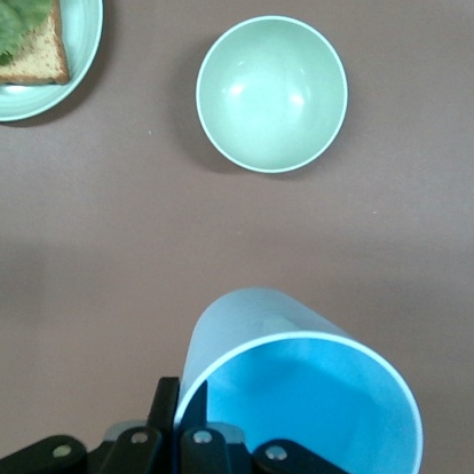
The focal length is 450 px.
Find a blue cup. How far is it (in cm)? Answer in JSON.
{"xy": [289, 376], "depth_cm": 21.2}
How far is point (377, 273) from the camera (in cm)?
47.2
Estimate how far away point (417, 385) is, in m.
0.492
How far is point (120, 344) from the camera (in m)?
0.472
